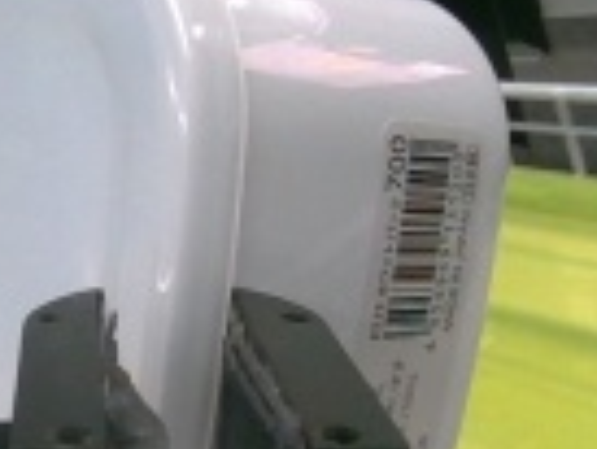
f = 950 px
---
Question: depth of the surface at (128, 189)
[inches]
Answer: ~4.3 in

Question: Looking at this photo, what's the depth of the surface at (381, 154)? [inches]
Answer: ~5.3 in

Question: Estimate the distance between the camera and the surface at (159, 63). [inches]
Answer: ~4.0 in

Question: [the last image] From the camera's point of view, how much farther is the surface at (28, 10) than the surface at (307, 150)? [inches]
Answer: ~0.8 in

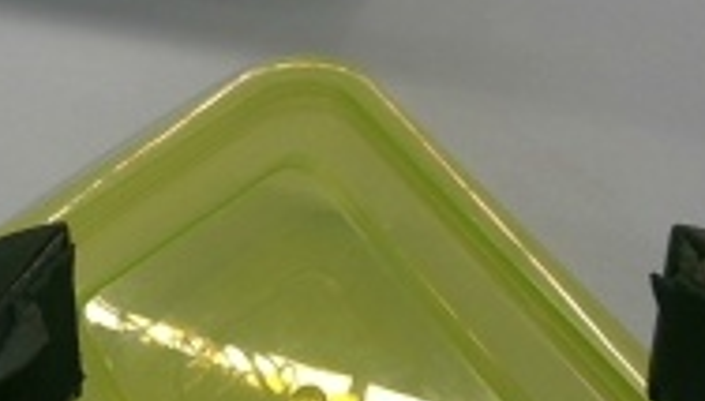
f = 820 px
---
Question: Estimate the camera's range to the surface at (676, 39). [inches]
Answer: ~9.9 in

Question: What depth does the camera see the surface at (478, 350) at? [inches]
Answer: ~8.2 in

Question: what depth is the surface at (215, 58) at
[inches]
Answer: ~10.6 in

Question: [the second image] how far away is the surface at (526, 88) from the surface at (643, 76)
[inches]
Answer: ~1.3 in

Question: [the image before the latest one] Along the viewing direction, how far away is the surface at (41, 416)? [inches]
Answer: ~3.0 in

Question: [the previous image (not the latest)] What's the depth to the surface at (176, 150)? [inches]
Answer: ~3.9 in

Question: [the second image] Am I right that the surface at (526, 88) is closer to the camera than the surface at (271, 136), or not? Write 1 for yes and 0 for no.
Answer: 0

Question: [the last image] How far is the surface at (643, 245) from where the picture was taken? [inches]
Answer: ~8.7 in

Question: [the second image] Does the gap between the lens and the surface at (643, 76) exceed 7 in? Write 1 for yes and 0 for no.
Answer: 1

